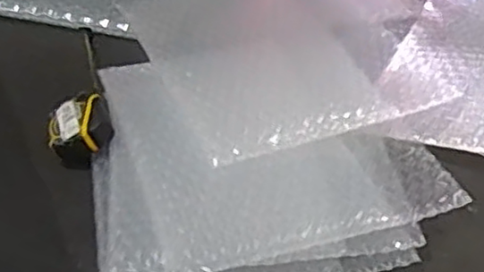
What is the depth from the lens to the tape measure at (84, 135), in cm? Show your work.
Edge pixels: (81, 94), (80, 168)
Physical size across the view ≈ 6.7 cm
Size in pixels = √((81 - 80)² + (168 - 94)²) = 74 px
Focal length ≈ 670 px
Depth = focal length × physical size / size in pixels = 670 × 6.7 / 74 = 60.7 cm
